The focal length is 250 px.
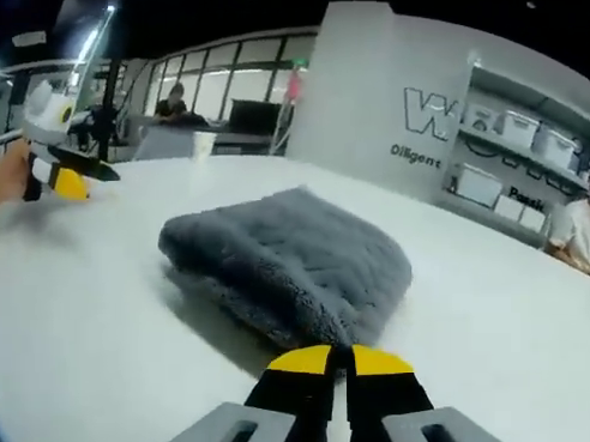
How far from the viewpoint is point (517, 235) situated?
1.675 m

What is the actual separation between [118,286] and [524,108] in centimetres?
289.1

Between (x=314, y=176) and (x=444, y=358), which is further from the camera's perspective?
(x=314, y=176)

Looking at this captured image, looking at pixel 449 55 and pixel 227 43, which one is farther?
pixel 227 43

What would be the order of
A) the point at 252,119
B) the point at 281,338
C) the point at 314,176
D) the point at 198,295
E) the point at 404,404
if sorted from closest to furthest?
the point at 404,404 < the point at 281,338 < the point at 198,295 < the point at 314,176 < the point at 252,119

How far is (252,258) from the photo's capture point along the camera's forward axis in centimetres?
16.7

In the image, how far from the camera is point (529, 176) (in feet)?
5.351

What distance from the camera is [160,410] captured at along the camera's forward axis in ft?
0.315

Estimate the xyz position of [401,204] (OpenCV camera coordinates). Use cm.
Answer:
(31.3, -5.2, 70.7)

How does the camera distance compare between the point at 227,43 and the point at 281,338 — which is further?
the point at 227,43

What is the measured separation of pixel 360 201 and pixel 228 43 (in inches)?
187.25

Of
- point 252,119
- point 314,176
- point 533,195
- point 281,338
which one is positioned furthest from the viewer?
point 252,119

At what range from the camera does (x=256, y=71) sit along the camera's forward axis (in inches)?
142.87

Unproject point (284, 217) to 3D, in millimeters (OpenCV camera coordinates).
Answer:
(-9, -3, 220)

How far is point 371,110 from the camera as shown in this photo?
2.394m

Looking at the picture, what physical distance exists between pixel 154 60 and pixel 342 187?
674.4 cm

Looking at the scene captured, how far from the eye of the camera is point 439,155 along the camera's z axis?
2.130 m

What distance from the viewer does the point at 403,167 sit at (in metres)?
2.365

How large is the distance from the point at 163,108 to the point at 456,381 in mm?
3374

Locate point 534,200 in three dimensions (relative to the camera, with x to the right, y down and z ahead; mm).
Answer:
(2285, -231, 1638)

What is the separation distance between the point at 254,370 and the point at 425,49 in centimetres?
292.9

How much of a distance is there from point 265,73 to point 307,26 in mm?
1014

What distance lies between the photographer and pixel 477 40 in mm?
1601
